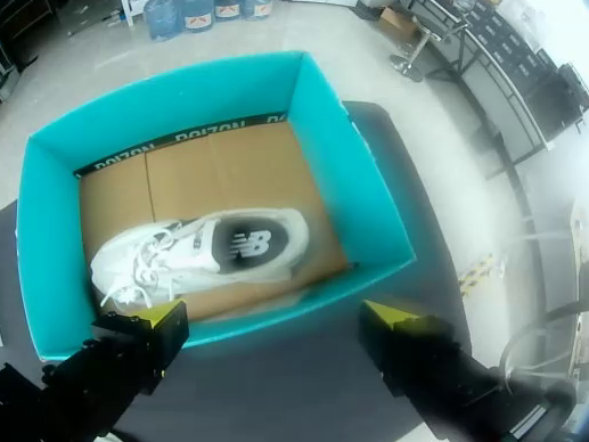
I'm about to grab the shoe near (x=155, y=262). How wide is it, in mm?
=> 71 mm
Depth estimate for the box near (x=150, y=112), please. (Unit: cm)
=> 27.5 cm
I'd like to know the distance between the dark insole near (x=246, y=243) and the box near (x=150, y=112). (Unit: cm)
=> 22.2 cm
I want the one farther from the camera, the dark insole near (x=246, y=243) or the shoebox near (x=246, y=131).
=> The shoebox
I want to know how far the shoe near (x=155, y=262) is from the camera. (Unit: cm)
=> 23.4 cm
